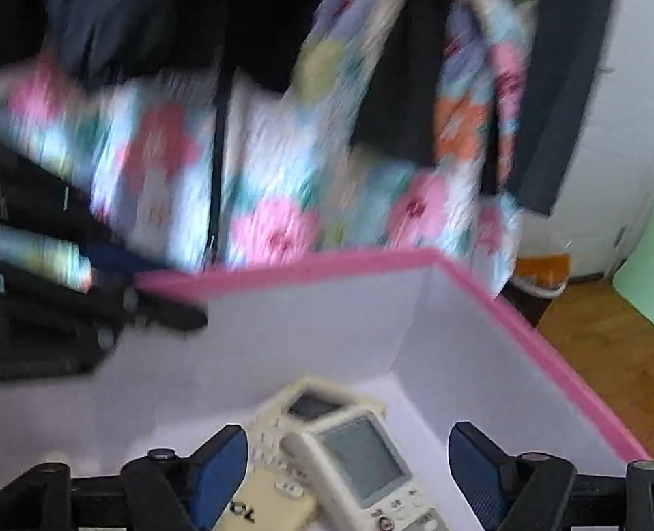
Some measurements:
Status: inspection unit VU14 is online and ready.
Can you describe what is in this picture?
Remote controls lie in a white bin with a pink rim, with black gripper parts in view and dark and floral fabrics hanging behind it.
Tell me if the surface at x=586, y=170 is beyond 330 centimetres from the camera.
nope
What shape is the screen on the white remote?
Rectangular
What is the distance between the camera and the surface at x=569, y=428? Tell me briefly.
22.3 centimetres or so.
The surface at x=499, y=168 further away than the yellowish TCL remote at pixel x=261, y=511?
yep
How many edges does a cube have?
12 edges
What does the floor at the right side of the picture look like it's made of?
It looks like it is made of wood.
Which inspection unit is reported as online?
VU14
